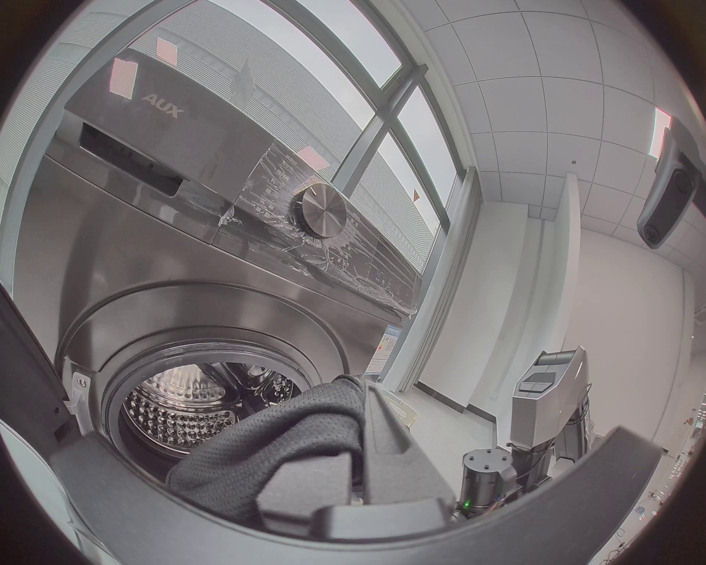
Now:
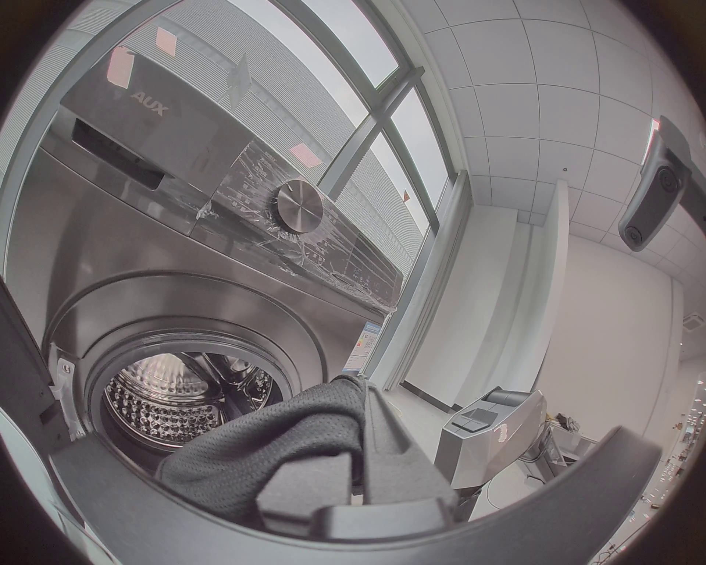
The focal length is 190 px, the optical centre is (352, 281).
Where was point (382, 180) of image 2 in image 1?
[391, 180]
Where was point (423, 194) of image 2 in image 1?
[433, 192]
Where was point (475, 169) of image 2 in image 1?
[483, 165]
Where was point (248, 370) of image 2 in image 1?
[265, 374]
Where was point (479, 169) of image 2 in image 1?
[487, 165]
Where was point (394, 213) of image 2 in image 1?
[403, 213]
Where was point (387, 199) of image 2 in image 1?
[395, 199]
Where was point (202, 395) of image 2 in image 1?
[219, 401]
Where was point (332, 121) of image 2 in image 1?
[339, 123]
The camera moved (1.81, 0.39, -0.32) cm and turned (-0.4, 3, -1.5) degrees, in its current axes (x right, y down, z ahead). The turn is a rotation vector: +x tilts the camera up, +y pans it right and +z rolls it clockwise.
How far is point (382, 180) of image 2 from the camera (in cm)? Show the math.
Match in image 1: (391, 180)
Lens distortion: too large to triangulate
Estimated depth ≈ 134.0 cm
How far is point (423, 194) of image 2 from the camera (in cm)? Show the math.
Match in image 1: (433, 192)
Lens distortion: too large to triangulate
Estimated depth ≈ 171.8 cm
